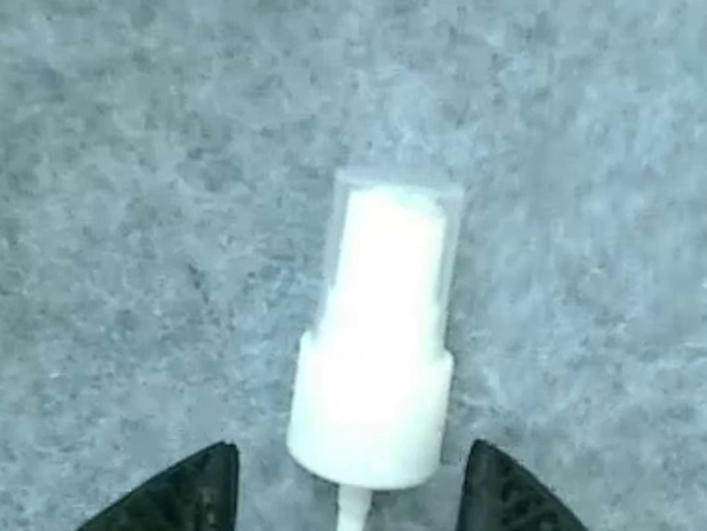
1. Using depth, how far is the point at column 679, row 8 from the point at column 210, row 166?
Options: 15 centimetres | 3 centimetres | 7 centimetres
7 centimetres
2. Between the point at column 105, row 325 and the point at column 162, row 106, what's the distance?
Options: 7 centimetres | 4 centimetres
4 centimetres
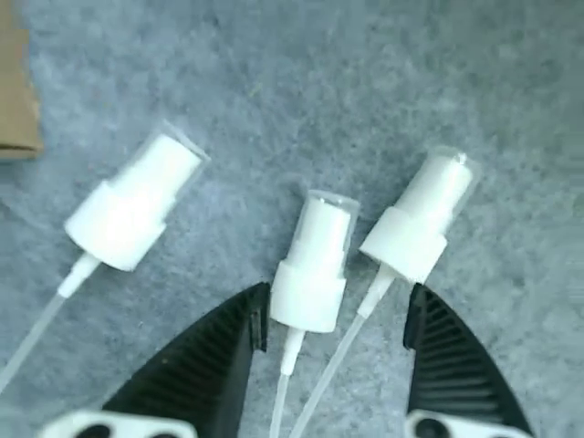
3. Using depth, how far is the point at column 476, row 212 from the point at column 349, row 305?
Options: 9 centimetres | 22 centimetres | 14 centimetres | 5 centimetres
5 centimetres
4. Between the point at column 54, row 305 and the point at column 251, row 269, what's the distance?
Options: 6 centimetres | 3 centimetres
6 centimetres
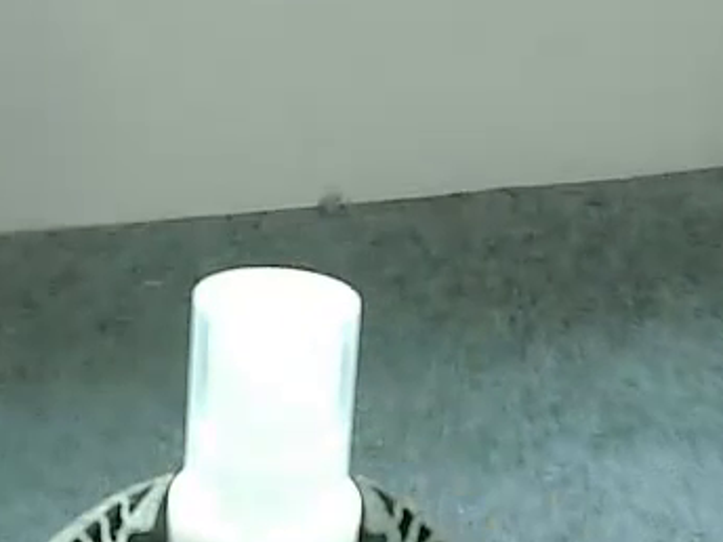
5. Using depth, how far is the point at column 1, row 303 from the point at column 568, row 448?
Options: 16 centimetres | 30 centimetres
30 centimetres
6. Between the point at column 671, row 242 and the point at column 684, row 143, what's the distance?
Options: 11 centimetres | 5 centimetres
5 centimetres
